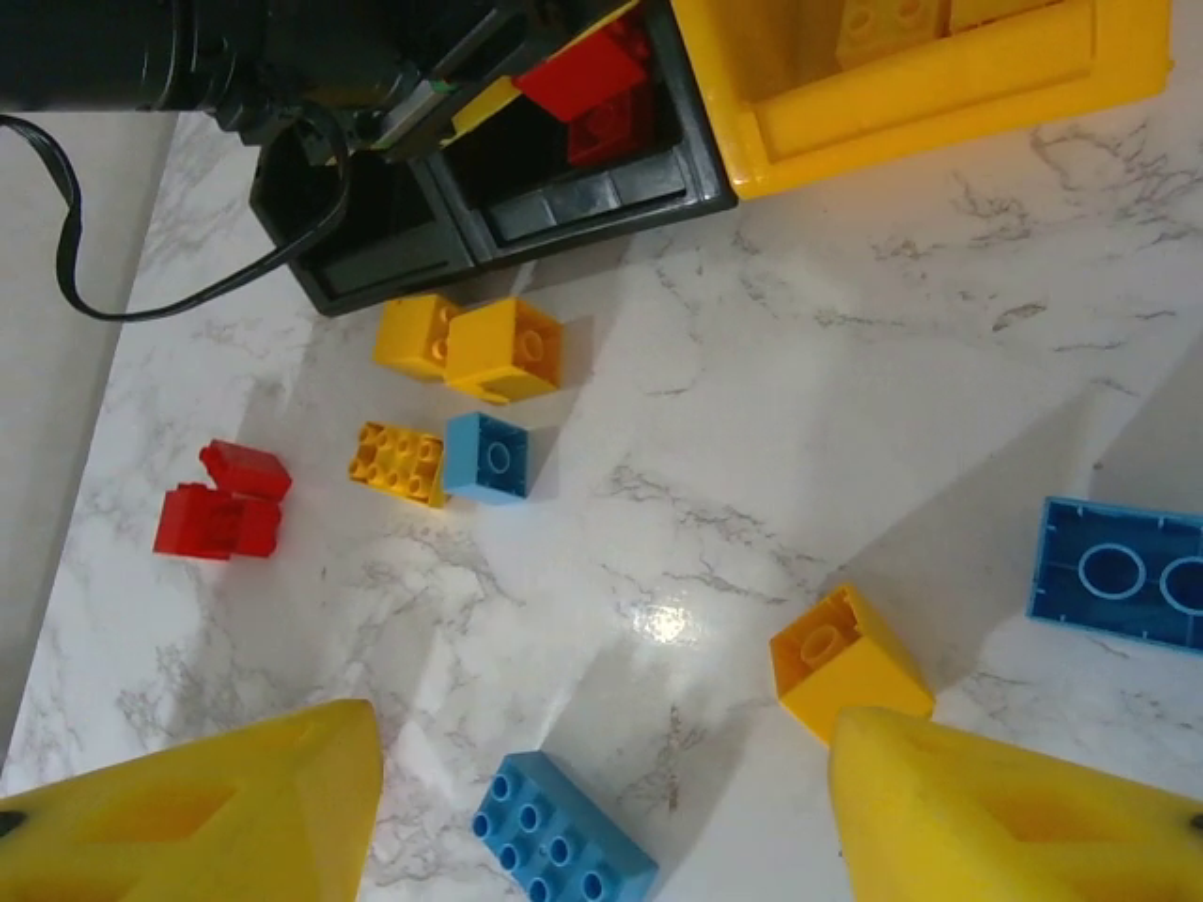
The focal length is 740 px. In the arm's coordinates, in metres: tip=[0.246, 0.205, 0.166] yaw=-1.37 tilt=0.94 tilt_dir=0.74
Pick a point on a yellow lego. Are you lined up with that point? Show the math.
Yellow lego: at (850, 658)
Spot straight below the gripper: (919, 727)
Error right in the picture ~ -0.008 m
Error up in the picture ~ 0.017 m
Picture right, in the arm's axes = (cos(yaw), sin(yaw)) = (cos(-1.37), sin(-1.37)) = (0.199, -0.980)
Picture up, in the arm's axes = (-sin(yaw), cos(yaw)) = (0.980, 0.199)
Move = error right * picture right + error up * picture up = -0.008 * (0.199, -0.980) + 0.017 * (0.980, 0.199) = (0.015, 0.011) m
Goal = tip + move = (0.246, 0.205) + (0.015, 0.011) = (0.261, 0.216) m
Distance to move = sqrt(0.015**2 + 0.011**2) = 0.019 m
Lined up (within 0.02 m)? 0.019 < 0.02, so yes
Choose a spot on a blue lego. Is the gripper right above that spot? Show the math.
Blue lego: at (564, 831)
Spot straight below the gripper: (919, 727)
Error right in the picture ~ -0.113 m
Error up in the picture ~ -0.034 m
Picture right, in the arm's axes = (cos(yaw), sin(yaw)) = (cos(-1.37), sin(-1.37)) = (0.199, -0.980)
Picture up, in the arm's axes = (-sin(yaw), cos(yaw)) = (0.980, 0.199)
Move = error right * picture right + error up * picture up = -0.113 * (0.199, -0.980) + (-0.034) * (0.980, 0.199) = (-0.056, 0.104) m
Goal = tip + move = (0.246, 0.205) + (-0.056, 0.104) = (0.190, 0.309) m
Distance to move = sqrt((-0.056)**2 + 0.104**2) = 0.118 m
Lined up (within 0.02 m)? 0.118 >= 0.02, so no
